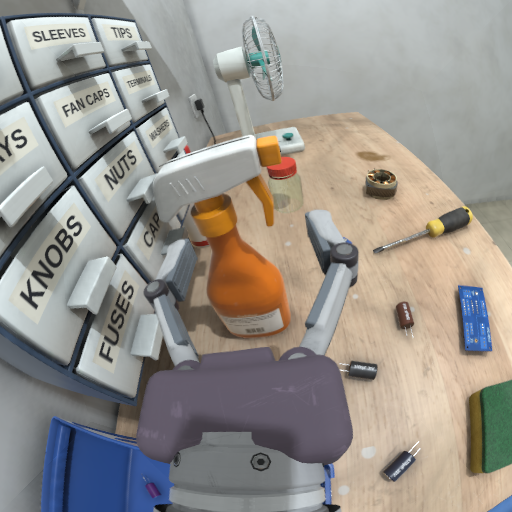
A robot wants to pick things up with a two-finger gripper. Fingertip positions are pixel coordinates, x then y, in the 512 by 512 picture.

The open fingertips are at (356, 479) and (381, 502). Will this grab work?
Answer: No

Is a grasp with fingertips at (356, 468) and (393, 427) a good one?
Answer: No

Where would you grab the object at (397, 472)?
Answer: [[385, 454], [408, 477]]

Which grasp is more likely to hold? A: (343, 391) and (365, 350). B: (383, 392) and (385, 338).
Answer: A

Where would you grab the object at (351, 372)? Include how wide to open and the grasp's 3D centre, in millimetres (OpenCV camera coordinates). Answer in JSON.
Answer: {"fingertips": [[358, 389], [365, 355]], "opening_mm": 40, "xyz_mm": [114, 126, 227]}

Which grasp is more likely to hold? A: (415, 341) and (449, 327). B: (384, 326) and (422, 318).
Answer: B

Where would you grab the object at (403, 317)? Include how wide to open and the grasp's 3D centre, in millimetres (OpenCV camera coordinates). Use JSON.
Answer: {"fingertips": [[388, 319], [417, 315]], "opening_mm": 39, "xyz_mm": [179, 75, 254]}

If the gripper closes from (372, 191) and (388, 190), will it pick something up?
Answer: No

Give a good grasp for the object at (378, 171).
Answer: [[360, 185], [401, 191]]

